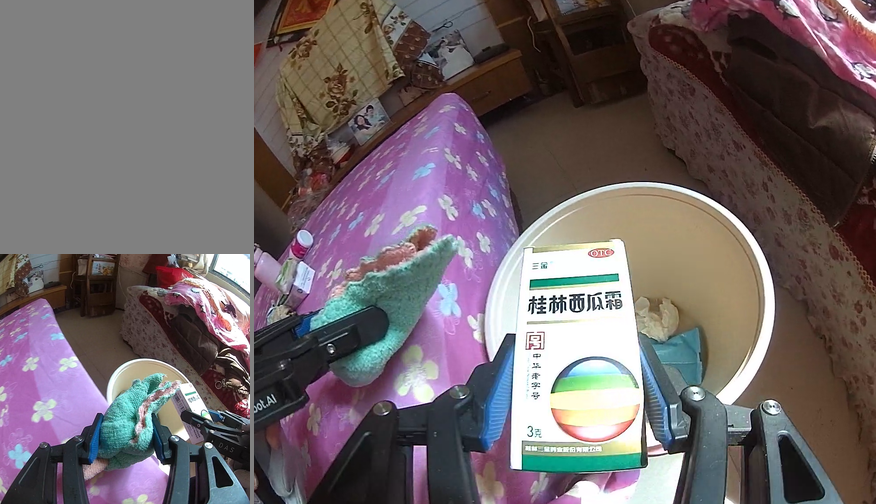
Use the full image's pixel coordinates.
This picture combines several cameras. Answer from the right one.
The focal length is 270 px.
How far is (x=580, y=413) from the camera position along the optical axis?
0.084 meters

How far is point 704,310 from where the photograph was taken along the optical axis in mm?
349

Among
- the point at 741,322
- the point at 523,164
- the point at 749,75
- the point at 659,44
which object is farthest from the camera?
the point at 523,164

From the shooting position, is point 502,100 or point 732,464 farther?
point 502,100

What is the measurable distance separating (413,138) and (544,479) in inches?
24.03

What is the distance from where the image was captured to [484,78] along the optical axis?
3.770 feet

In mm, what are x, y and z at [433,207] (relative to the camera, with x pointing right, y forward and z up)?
(-142, 268, 50)

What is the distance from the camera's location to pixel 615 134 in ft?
3.299

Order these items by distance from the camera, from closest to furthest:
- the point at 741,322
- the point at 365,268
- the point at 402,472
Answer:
1. the point at 402,472
2. the point at 365,268
3. the point at 741,322

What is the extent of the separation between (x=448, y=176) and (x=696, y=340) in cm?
43.3

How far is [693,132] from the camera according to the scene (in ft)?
1.885

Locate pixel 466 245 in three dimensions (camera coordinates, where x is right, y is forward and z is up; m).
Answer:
(-0.117, 0.307, 0.010)

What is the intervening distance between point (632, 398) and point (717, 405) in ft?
0.103

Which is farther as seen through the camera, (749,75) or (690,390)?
(749,75)

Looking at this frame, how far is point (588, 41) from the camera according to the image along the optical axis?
1.067 metres

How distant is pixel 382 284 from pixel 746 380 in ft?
0.746

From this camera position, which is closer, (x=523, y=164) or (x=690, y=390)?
(x=690, y=390)

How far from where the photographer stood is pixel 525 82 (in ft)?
4.075

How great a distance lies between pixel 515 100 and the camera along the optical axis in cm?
145.7

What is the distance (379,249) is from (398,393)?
168 mm

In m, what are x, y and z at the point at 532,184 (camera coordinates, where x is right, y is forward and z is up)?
(-0.119, 0.974, 0.249)

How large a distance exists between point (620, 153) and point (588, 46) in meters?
0.700

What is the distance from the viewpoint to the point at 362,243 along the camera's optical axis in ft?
0.882
